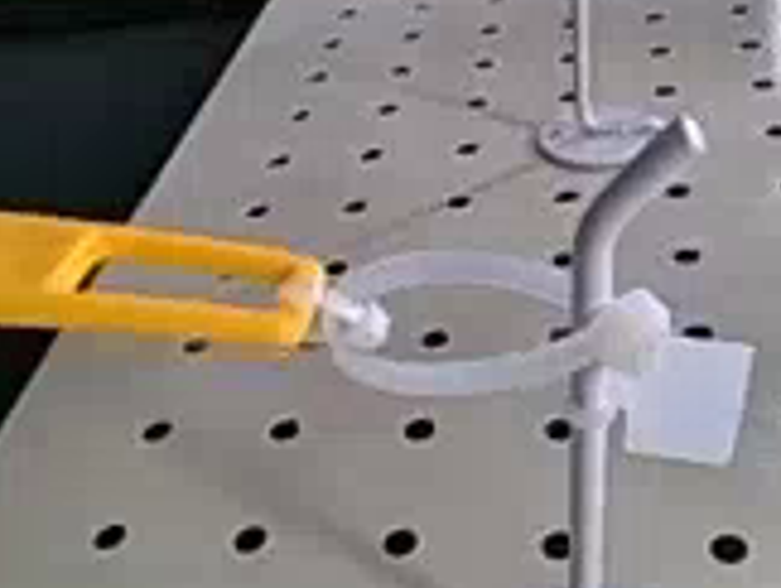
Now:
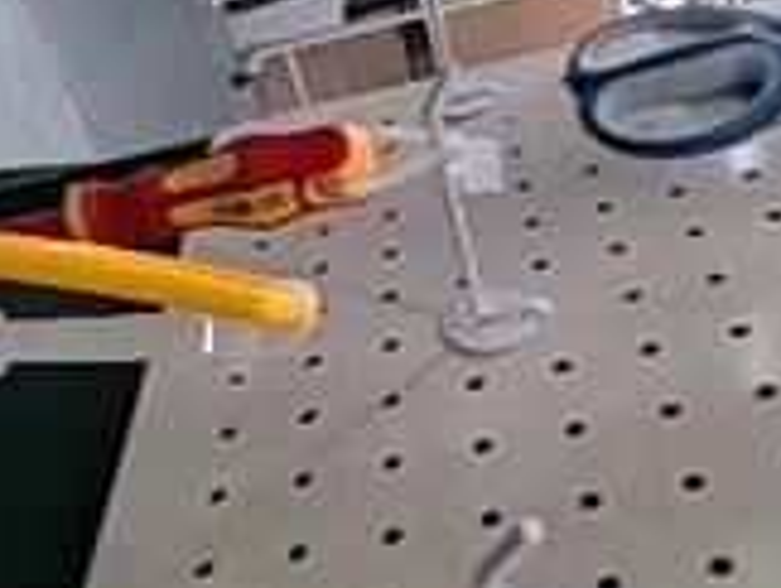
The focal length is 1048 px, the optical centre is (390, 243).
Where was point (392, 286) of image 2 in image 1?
[481, 94]
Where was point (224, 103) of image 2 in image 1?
hidden
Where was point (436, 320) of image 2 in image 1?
[529, 130]
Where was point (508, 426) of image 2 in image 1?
hidden
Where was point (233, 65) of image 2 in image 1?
out of view
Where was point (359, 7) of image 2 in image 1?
out of view
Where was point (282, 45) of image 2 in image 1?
out of view
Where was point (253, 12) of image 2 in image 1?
out of view
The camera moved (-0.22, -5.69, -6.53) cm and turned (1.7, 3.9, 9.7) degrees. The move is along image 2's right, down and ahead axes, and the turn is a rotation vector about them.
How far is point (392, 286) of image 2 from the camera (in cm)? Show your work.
Same point in image 1: (481, 94)
Lens distortion: small
With the camera's turn undone = (481, 94) rotated by (-1.7, -3.9, -9.7) degrees = (386, 119)
Disparity in y = 119 - 286 = -167 px
Pixels from centre = 119 - 243 = -124 px
Depth = (focal length × move down - pixels from centre × move ahead) / disparity = (1048 × (-5.69) - (-124) × (-6.53)) / (-167) = (-5963.12 - 809.72) / (-167) = -6772.84 / (-167) = 40.6 cm
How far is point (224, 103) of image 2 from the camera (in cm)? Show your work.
Same point in image 1: hidden, so can't triangulate
Estimated depth ≈ 461.7 cm
